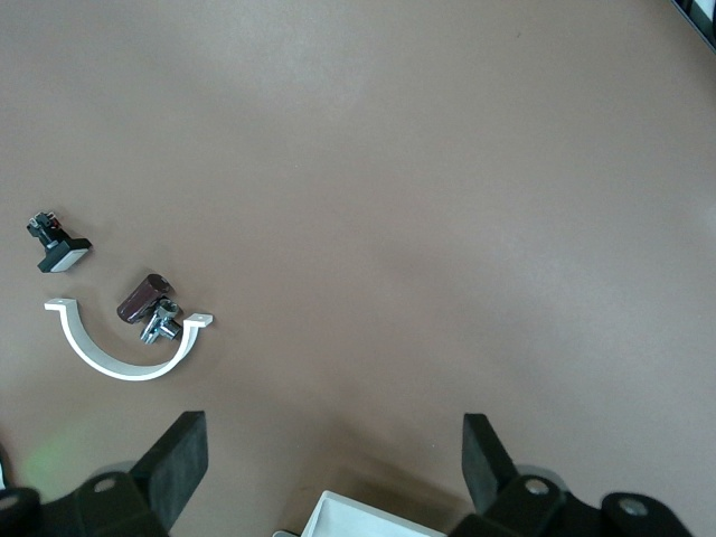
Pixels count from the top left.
**How far into the scene is the white curved strip at (114, 367), counting from the camera?**
0.540 meters

**quick check: pixel (339, 38) or pixel (144, 515) closer to cam?**
pixel (144, 515)

**Give me the depth of pixel (672, 63).**
0.429 meters

**Which of these is closer to the viewer: pixel (379, 102) or pixel (661, 454)?**
pixel (379, 102)

**I'd like the distance from the camera to pixel (483, 298).**
0.505 meters

**What's the depth of pixel (681, 500) in this frame?**
0.566 meters

